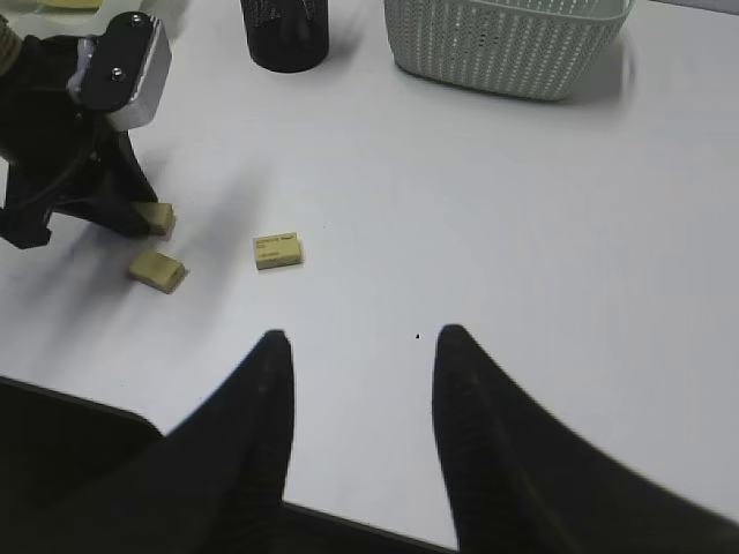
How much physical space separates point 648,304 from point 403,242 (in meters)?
0.171

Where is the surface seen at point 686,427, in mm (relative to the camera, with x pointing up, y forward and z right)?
(-102, 340, 188)

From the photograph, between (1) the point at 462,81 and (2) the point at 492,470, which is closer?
(2) the point at 492,470

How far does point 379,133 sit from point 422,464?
268mm

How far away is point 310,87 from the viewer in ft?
1.648

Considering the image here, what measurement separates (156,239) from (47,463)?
0.155 m

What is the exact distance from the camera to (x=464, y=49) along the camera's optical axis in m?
0.471

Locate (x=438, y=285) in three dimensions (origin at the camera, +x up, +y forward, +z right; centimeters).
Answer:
(-2.0, 38.9, 4.6)

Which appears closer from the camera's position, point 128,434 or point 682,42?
point 128,434

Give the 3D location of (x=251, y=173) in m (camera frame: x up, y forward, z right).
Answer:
(0.064, 0.441, -0.093)

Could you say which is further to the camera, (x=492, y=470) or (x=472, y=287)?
(x=472, y=287)

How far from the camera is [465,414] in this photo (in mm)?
94

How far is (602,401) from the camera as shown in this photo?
34.7 cm

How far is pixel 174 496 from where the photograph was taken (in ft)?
0.210

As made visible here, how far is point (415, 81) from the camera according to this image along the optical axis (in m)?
0.513

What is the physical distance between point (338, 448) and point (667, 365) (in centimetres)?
21.4

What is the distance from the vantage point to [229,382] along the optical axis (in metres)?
0.094

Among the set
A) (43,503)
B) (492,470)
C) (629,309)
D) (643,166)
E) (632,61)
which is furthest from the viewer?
(632,61)

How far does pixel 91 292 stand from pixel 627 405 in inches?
13.68

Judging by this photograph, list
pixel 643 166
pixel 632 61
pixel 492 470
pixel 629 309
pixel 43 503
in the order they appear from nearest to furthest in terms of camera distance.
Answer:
pixel 492 470, pixel 43 503, pixel 629 309, pixel 643 166, pixel 632 61

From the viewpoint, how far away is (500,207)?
0.432m

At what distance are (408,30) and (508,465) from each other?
1.502ft

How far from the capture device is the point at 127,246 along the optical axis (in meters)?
0.399
